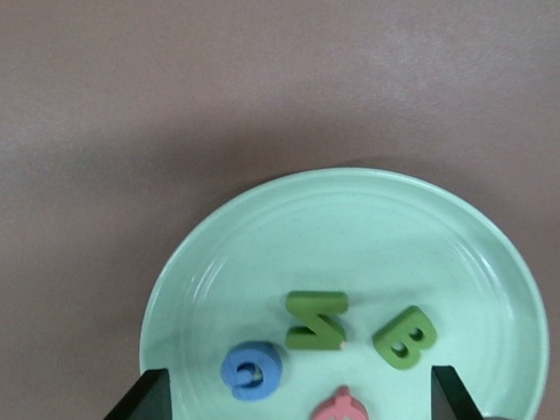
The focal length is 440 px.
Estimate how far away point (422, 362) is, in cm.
23.8
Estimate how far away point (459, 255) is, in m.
0.221
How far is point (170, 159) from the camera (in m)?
0.217
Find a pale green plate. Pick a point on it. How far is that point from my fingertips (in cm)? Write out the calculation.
Where the fingertips would meet: pixel (300, 374), depth ≈ 16.4 cm
Pale green plate: pixel (384, 237), depth ≈ 22.1 cm
Ahead = object depth - fingertip depth = 22.1 - 16.4 = 5.7 cm
Right of the fingertips ≈ 3.8 cm
Down from the fingertips ≈ -4.8 cm
Distance = √(ahead² + right² + down²) = √(5.7² + 3.8² + (-4.8)²) = 8.4 cm
